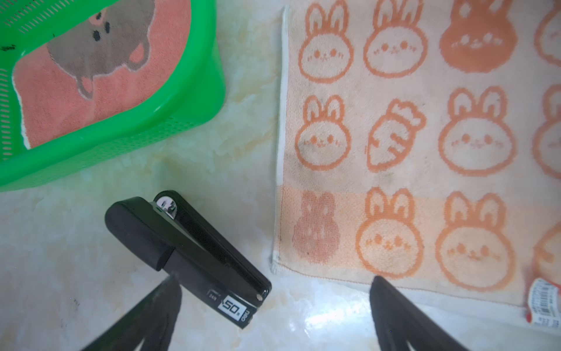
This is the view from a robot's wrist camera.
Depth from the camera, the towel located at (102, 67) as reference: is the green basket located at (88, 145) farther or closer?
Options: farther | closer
closer

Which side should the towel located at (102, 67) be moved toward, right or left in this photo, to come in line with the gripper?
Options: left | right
right

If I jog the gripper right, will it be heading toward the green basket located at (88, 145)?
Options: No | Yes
No

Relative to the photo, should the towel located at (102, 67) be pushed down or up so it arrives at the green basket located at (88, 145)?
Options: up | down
down

